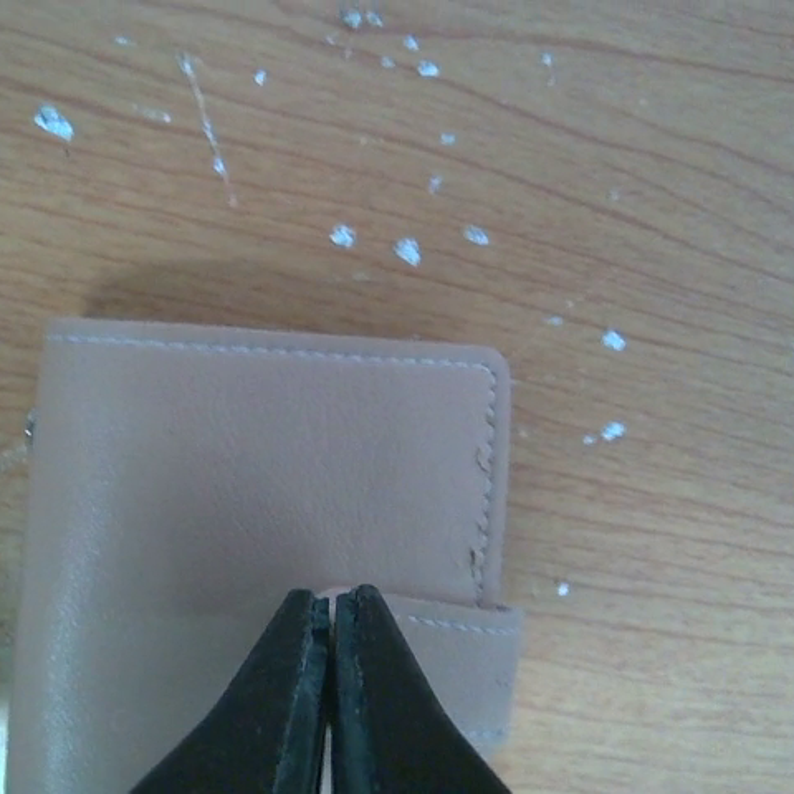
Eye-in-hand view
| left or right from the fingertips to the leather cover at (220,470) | left |
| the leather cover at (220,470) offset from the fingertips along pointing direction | 1.0 cm |
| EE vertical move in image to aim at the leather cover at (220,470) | up |
